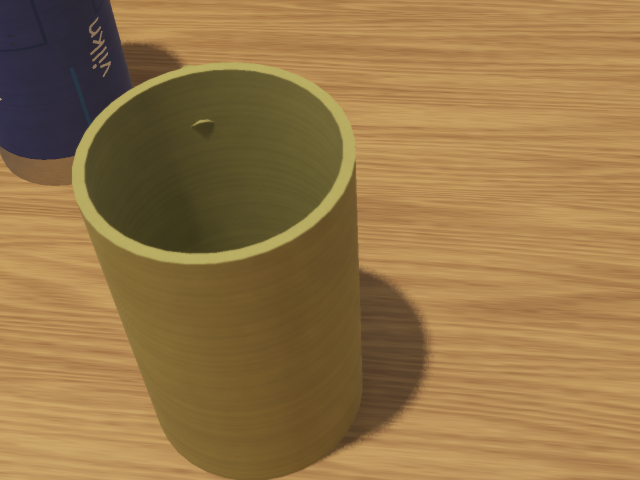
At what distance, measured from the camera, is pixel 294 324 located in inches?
9.12

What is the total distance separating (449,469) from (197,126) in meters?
0.130

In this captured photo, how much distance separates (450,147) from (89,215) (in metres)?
0.196

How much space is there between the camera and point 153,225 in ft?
0.905

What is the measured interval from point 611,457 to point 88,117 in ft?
0.733

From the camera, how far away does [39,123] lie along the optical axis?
349mm

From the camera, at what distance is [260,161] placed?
0.896 feet

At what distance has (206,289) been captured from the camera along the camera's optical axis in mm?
212

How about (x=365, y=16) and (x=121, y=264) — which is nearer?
(x=121, y=264)

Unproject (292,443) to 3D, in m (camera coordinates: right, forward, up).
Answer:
(-0.008, 0.274, -0.060)

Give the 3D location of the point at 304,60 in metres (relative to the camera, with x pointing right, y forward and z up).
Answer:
(-0.007, 0.418, 0.081)

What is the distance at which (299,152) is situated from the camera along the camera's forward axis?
0.263 metres

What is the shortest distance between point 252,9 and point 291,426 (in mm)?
244

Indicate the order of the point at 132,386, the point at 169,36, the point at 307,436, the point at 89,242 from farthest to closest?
the point at 169,36
the point at 89,242
the point at 132,386
the point at 307,436

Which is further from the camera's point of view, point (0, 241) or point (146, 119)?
point (0, 241)

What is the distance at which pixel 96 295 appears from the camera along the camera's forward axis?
0.338m

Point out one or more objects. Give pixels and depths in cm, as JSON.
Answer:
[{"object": "mug", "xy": [249, 314], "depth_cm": 22.1}]

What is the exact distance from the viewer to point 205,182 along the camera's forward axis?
0.278 metres
